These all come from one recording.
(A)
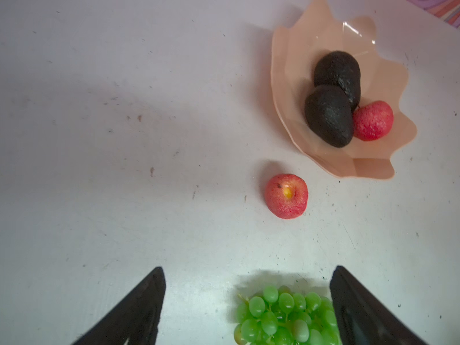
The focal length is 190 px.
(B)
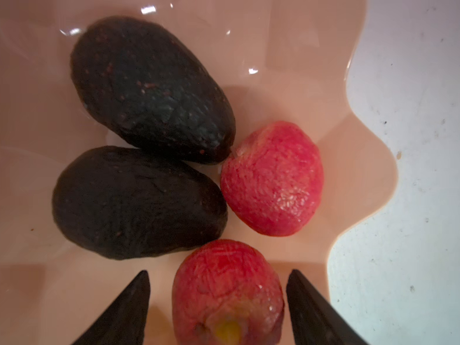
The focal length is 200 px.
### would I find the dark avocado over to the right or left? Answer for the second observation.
Left.

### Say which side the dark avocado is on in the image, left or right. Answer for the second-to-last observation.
Right.

